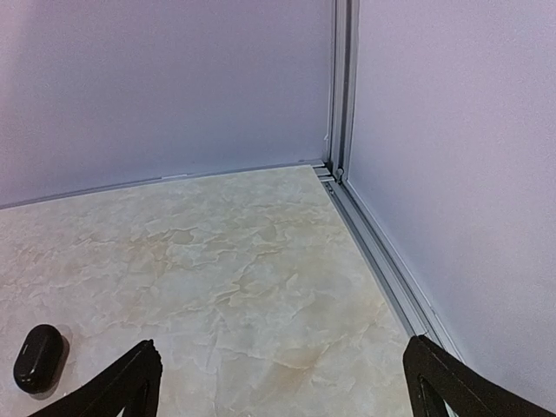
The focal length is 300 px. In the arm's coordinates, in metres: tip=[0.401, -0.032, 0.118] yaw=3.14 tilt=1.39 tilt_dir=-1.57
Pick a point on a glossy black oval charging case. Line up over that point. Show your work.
Glossy black oval charging case: at (41, 352)
Where the gripper would land: below the image
Gap right in the image ≈ -0.199 m
Gap up in the image ≈ 0.025 m
Image right, in the arm's axes = (cos(yaw), sin(yaw)) = (cos(3.14), sin(3.14)) = (-1.000, 0.002)
Image up, in the arm's axes = (-sin(yaw), cos(yaw)) = (-0.002, -1.000)
Move = gap right * image right + gap up * image up = -0.199 * (-1.000, 0.002) + 0.025 * (-0.002, -1.000) = (0.199, -0.025) m
Goal = tip + move = (0.401, -0.032) + (0.199, -0.025) = (0.600, -0.057) m
Length of the move = sqrt(0.199^2 + (-0.025)^2) = 0.201 m
Lined up before moving (within 0.02 m)? 0.201 >= 0.02, so no
